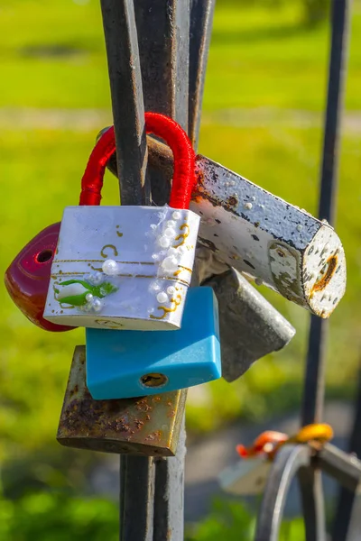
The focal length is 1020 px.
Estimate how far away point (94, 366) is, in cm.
38.7
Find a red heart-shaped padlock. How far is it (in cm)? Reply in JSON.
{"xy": [34, 277], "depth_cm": 41.2}
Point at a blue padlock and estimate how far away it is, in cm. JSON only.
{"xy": [156, 353], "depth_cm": 38.4}
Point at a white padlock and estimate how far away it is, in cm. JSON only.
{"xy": [125, 248], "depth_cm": 37.1}
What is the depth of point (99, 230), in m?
0.376
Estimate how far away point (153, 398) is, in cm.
40.7
